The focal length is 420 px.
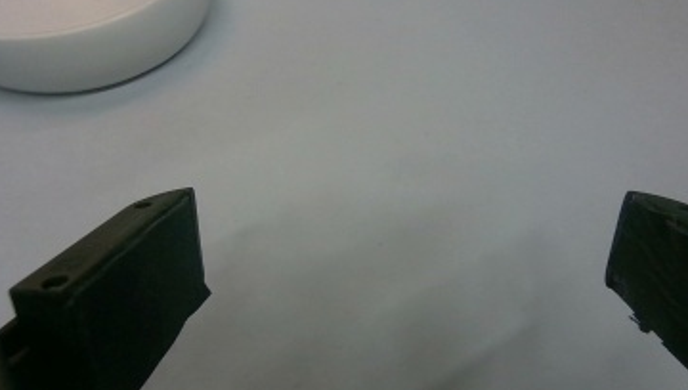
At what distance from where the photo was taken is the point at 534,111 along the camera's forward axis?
183 mm

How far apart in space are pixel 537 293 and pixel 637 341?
3.3 centimetres

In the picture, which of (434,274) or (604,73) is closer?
(434,274)

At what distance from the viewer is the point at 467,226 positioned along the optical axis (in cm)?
15.0

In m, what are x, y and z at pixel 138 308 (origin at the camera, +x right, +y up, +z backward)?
(-0.035, -0.019, -0.073)

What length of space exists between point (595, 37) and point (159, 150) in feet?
0.735

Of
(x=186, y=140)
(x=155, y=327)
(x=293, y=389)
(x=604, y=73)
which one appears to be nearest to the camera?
(x=155, y=327)

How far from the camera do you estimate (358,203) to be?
6.12 inches

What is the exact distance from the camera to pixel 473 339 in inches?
5.05

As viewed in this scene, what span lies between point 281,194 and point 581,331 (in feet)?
0.370

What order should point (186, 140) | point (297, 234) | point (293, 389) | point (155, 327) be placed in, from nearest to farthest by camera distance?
point (155, 327), point (293, 389), point (297, 234), point (186, 140)

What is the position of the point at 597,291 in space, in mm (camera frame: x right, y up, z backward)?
(87, -33, -137)

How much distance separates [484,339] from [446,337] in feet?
0.040

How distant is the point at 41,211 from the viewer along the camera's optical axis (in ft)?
0.502

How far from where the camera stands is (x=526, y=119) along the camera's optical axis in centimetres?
18.0

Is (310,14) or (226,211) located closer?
(226,211)

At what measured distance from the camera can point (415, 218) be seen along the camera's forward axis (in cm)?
15.2

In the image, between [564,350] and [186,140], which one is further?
[186,140]

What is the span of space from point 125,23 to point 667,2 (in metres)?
0.292

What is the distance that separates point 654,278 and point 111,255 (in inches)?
3.75

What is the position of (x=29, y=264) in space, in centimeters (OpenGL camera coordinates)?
(-10.3, -2.3, -14.1)

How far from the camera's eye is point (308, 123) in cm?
17.7

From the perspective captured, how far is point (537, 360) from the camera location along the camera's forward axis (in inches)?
4.92
